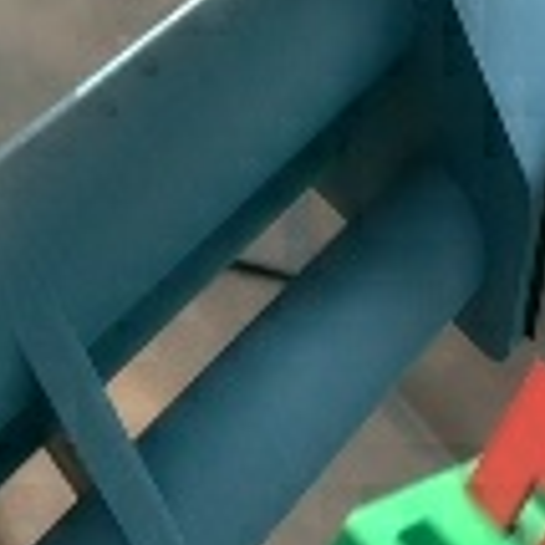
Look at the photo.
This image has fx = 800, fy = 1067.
Measured from the camera, the point at (303, 466) is 111 millimetres away.
Ranking the point at (236, 272) and the point at (262, 68) by depth, the farther comes out as the point at (236, 272).
The point at (236, 78) is at a depth of 99 millimetres.
The z-distance from the camera to the point at (48, 292) is 90 millimetres.
The depth of the point at (155, 404) is 369 millimetres.
The photo places the point at (221, 491) at a depth of 104 millimetres.
